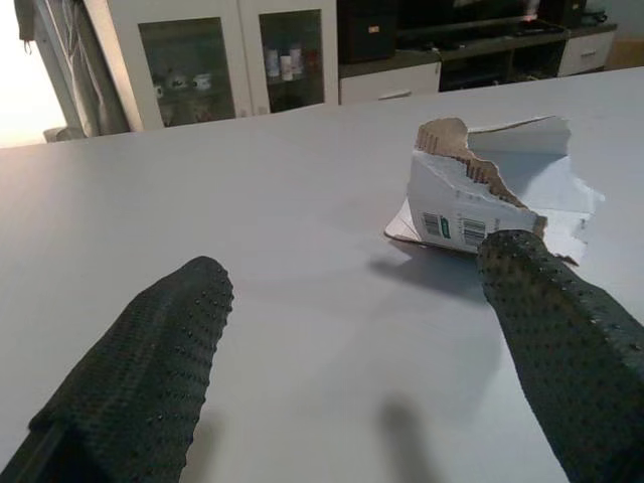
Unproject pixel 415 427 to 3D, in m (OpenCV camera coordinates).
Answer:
(0.033, 0.069, 0.151)

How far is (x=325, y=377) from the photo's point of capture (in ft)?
0.561

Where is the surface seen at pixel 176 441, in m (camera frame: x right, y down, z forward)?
(-0.026, 0.035, 0.070)

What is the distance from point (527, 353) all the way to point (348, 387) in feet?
0.328

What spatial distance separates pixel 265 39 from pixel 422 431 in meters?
1.230

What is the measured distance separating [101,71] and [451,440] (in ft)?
4.331

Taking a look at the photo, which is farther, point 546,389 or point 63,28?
point 63,28

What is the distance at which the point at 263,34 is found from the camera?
1.162m

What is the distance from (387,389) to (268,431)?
5.0 cm

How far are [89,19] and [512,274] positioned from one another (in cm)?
136.6

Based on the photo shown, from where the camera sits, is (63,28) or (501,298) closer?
(501,298)

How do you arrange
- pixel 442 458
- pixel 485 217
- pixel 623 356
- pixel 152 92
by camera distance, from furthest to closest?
pixel 152 92 > pixel 485 217 > pixel 442 458 > pixel 623 356

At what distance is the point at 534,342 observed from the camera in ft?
0.252

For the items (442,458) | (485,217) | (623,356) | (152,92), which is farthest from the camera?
(152,92)

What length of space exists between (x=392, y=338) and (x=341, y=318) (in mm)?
28

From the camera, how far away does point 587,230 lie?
0.270m

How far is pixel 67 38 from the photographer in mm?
1128

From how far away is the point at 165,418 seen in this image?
6.6 centimetres

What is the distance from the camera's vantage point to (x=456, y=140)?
0.618 ft

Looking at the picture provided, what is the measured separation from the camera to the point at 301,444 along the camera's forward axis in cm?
14.6

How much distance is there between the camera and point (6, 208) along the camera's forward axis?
1.107 feet

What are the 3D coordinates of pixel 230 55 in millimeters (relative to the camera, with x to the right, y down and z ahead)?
(-258, -505, 1115)

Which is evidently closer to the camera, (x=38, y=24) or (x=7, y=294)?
(x=7, y=294)
